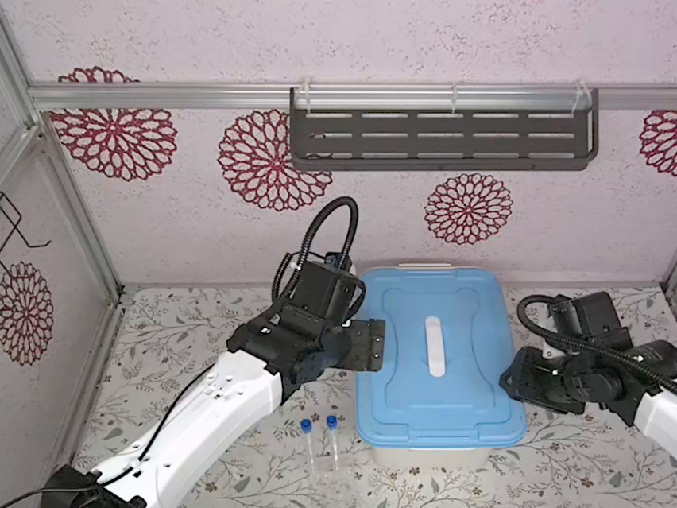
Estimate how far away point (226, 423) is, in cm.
52.7
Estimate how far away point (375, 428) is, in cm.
81.4
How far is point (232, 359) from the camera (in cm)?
56.8
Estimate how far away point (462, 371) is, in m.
0.874
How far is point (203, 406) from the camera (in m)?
0.523
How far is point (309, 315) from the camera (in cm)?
63.4
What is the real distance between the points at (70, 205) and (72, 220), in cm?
3.5
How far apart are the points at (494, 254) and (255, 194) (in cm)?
50.1
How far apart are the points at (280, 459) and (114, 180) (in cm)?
59.5
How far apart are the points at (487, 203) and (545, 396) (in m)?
0.528
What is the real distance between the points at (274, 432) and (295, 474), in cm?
9.0
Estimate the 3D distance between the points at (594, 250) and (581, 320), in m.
0.659
